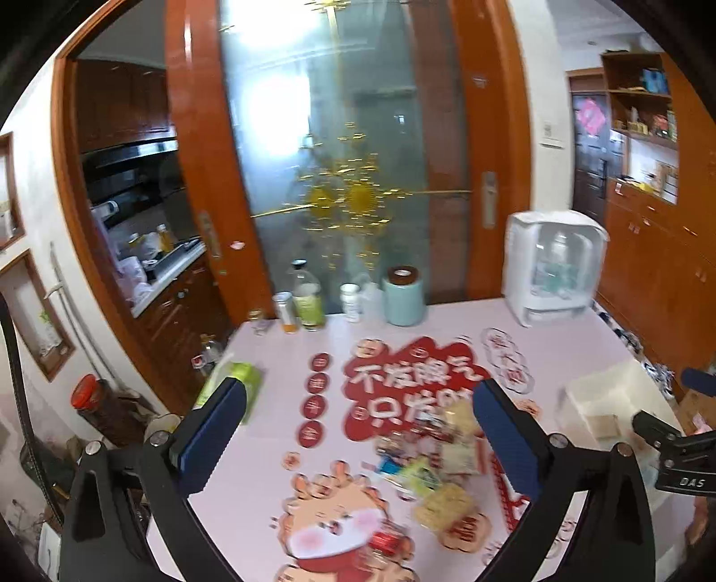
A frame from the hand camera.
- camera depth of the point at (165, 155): 1735 mm
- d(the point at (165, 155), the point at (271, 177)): 2076 mm
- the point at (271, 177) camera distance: 637 mm
